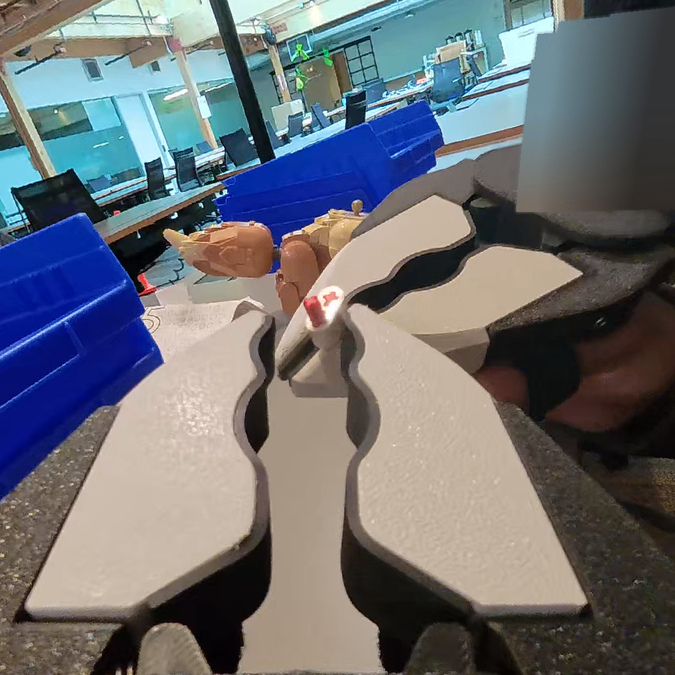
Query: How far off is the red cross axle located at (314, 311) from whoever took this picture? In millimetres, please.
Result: About 142 millimetres from the camera.
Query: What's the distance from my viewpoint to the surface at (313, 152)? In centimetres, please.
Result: I'd say 76.1 centimetres.
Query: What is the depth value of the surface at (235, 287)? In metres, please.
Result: Roughly 0.684 metres.
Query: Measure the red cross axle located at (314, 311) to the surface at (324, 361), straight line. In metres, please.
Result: ~0.015 metres
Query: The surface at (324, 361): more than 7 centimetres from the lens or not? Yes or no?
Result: Yes
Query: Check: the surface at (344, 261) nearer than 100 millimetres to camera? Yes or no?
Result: No
